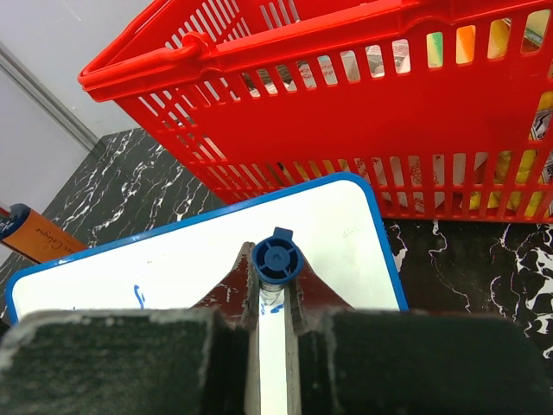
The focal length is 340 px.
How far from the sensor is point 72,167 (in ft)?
2.622

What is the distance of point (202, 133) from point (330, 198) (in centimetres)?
15.7

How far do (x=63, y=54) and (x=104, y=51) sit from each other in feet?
1.500

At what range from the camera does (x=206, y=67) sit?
0.237m

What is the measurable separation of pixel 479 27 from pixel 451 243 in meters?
0.209

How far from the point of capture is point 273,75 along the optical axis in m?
0.235

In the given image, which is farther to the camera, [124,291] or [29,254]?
[29,254]

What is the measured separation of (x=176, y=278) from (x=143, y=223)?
326 millimetres

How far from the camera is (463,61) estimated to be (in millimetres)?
198

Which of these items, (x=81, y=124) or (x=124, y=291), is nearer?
(x=124, y=291)

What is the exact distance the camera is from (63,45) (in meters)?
0.644

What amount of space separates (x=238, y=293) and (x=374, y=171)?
0.234 m

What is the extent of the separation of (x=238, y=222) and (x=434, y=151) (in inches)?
6.20

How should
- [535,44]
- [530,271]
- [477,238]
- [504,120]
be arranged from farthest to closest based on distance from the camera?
[477,238], [530,271], [504,120], [535,44]

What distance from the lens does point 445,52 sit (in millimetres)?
189

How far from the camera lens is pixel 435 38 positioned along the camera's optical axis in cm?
19.0

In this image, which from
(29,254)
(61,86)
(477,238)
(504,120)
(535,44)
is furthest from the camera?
(61,86)

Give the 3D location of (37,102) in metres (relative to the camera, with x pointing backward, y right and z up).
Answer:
(-0.740, -0.536, 0.241)

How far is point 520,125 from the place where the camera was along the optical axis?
216 millimetres

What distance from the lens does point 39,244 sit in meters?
0.441

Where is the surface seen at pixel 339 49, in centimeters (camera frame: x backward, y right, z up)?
(-20.1, 3.5, 9.6)

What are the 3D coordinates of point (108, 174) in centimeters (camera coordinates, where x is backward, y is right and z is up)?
(-70.0, -35.6, 7.7)

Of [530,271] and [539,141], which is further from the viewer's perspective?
[530,271]
